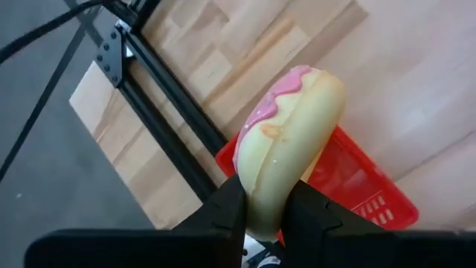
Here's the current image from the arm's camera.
Find the true width of the donut. Give it in cm.
2.7 cm

How far back from the lens is the small red basket in cm?
23.8 cm

How long is the donut please in cm?
5.4 cm

